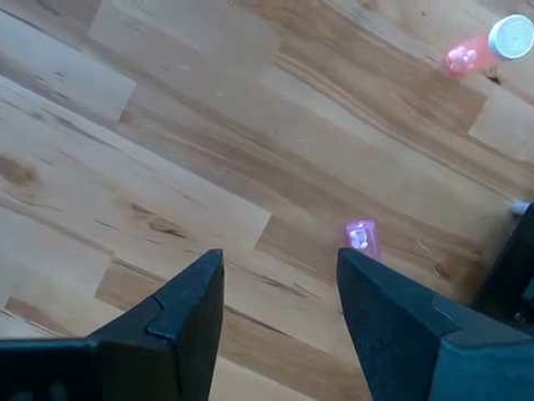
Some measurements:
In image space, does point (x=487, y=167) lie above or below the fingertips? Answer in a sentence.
Point (x=487, y=167) appears above the fingertips in the picture.

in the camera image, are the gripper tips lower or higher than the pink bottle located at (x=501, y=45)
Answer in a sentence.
In the camera image, the gripper tips appear lower than the pink bottle located at (x=501, y=45).

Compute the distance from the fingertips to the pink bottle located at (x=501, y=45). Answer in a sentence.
The gap from the gripper tips to the pink bottle located at (x=501, y=45) is around 22.5 centimetres.

